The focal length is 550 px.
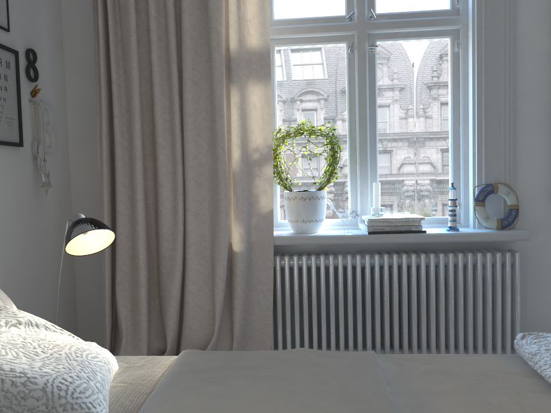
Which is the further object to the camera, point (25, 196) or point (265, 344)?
point (265, 344)

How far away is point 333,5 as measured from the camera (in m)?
2.87

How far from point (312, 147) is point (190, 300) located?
1019 mm

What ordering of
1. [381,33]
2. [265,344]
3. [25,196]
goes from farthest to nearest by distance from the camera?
[381,33] > [265,344] > [25,196]

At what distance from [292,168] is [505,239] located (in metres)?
1.09

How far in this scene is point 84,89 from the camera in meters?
2.86

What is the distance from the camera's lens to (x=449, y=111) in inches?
112

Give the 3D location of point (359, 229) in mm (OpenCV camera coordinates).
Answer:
(436, 118, 2869)

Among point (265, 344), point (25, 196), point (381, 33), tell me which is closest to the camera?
point (25, 196)

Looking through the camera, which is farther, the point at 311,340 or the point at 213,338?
the point at 311,340

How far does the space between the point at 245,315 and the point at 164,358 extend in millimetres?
1071

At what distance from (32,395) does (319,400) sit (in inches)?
20.6

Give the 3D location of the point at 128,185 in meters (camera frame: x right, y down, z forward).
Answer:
(-0.70, -0.10, 2.60)

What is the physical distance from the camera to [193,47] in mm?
2557

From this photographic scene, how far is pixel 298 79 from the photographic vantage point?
9.52 ft

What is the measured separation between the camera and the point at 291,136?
273 centimetres

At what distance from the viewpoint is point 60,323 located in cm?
273

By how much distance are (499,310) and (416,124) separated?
1.00 meters

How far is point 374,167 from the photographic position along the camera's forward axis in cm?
287

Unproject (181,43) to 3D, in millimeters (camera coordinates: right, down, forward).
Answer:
(-450, -776, 2632)

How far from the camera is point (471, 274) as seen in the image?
263 cm

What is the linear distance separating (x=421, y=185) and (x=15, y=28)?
207 cm

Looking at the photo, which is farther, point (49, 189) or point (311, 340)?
point (311, 340)
